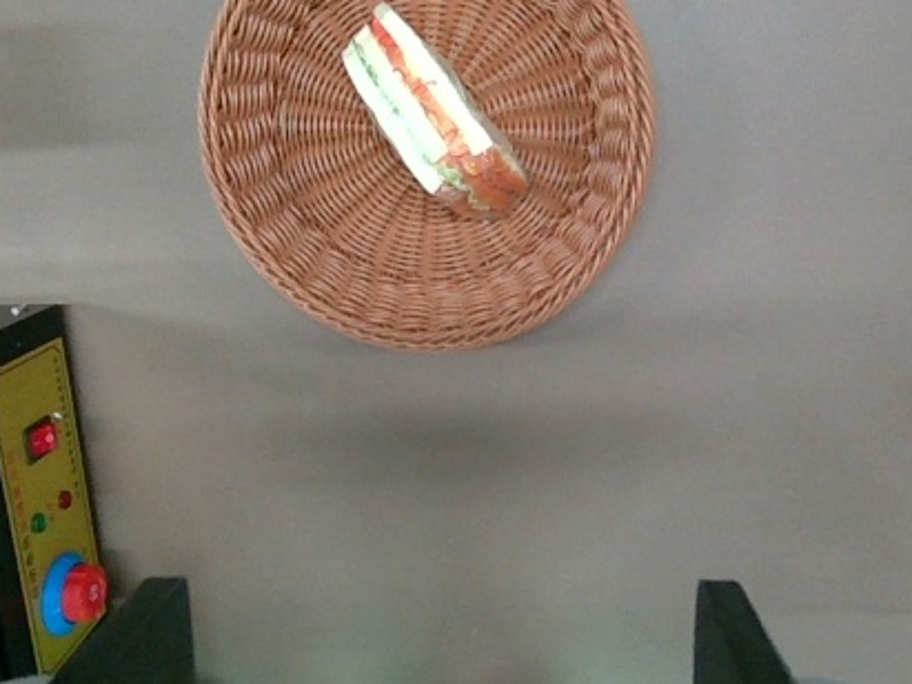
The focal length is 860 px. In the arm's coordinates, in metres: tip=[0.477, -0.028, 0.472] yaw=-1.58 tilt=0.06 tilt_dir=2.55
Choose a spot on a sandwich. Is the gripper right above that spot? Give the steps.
Sandwich: at (460, 161)
Going straight down, the gripper lands at: (514, 254)
Offset right in the image ≈ -0.027 m
Offset up in the image ≈ 0.069 m
Image right, in the arm's axes = (cos(yaw), sin(yaw)) = (cos(-1.58), sin(-1.58)) = (-0.009, -1.000)
Image up, in the arm's axes = (-sin(yaw), cos(yaw)) = (1.000, -0.009)
Move = offset right × image right + offset up × image up = -0.027 × (-0.009, -1.000) + 0.069 × (1.000, -0.009) = (0.069, 0.026) m
Goal = tip + move = (0.477, -0.028) + (0.069, 0.026) = (0.546, -0.002) m
Distance to move = √(0.069² + 0.026²) = 0.074 m
Lined up (within 0.02 m)? 0.074 ≥ 0.02, so no
